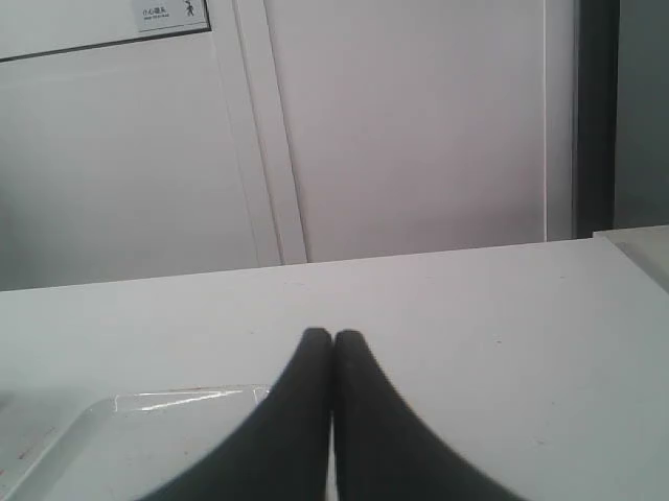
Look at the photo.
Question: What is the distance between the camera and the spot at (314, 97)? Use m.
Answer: Its depth is about 1.024 m.

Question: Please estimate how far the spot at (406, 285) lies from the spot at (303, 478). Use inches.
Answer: roughly 23.5 in

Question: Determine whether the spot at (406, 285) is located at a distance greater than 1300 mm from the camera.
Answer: no

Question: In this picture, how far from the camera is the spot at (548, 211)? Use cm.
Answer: The depth is 103.2 cm.

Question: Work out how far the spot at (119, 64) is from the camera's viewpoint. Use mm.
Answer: I'd say 1038 mm.

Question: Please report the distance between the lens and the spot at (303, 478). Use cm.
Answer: Roughly 6.3 cm.

